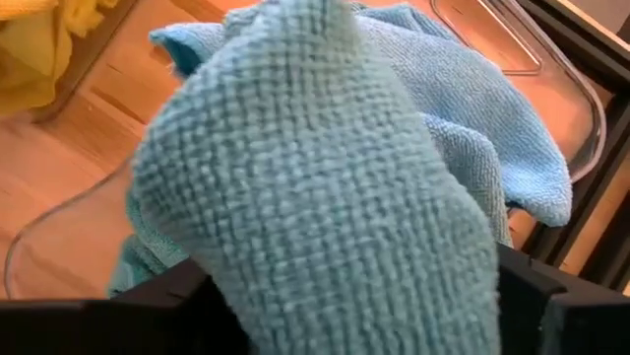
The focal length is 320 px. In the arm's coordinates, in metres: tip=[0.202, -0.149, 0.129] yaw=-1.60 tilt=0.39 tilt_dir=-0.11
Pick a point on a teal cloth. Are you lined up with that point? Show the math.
Teal cloth: pixel (325, 217)
Where the gripper would land: (350, 233)
Error right in the picture ≈ -0.011 m
Error up in the picture ≈ 0.011 m
Picture right, in the arm's axes = (cos(yaw), sin(yaw)) = (cos(-1.60), sin(-1.60)) = (-0.029, -1.000)
Picture up, in the arm's axes = (-sin(yaw), cos(yaw)) = (1.000, -0.029)
Move = error right × picture right + error up × picture up = -0.011 × (-0.029, -1.000) + 0.011 × (1.000, -0.029) = (0.011, 0.011) m
Target = tip + move = (0.202, -0.149) + (0.011, 0.011) = (0.213, -0.138) m
Length of the move = √(0.011² + 0.011²) = 0.016 m
Lined up (within 0.02 m)? 0.016 < 0.02, so yes
